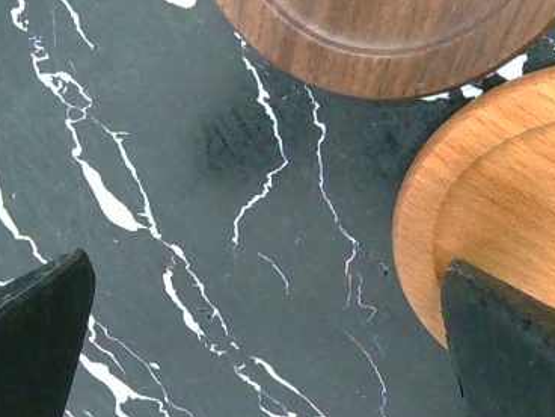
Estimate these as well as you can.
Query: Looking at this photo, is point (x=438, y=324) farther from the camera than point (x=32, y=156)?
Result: nope
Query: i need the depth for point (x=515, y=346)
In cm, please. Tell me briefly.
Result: About 10.3 cm.
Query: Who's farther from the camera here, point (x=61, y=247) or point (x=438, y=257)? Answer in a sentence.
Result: Point (x=61, y=247) is further.
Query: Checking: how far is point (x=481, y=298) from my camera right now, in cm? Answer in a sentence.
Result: Point (x=481, y=298) sits about 12.0 cm away.
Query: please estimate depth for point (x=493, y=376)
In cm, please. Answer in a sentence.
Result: I'd say 11.3 cm.
